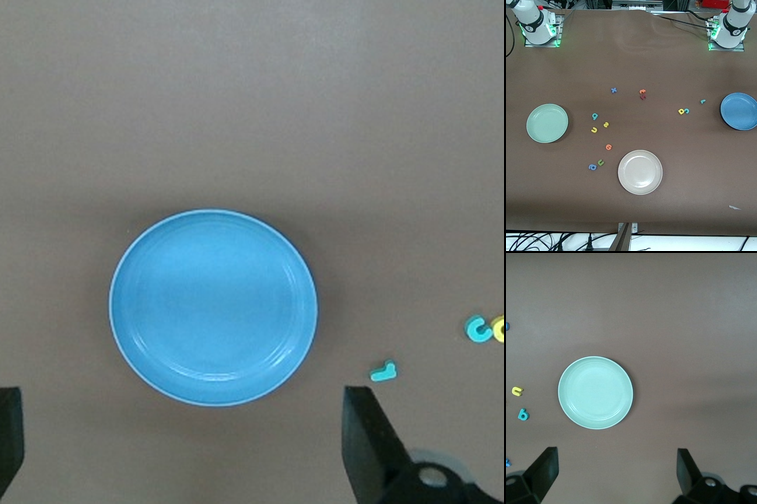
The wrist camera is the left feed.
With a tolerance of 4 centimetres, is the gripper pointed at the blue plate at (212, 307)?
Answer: no
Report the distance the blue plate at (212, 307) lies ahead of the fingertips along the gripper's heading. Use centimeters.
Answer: 36.2
